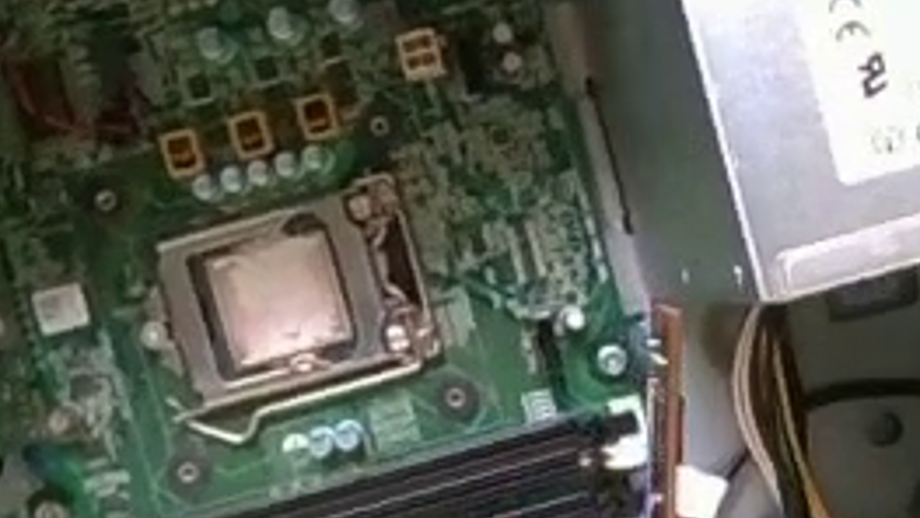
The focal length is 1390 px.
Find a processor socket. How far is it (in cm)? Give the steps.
Pixel: (295, 302)
Edges: (173, 351), (416, 274)
Apparent span = √((416 − 173)² + (351 − 274)²) = 255 px
Physical span ≈ 6.7 cm
Distance = focal length × physical span ÷ apparent span = 1390 × 6.7 ÷ 255 = 36.5 cm
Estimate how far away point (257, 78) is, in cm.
36.5
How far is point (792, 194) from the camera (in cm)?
23.3
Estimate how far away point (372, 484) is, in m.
0.371
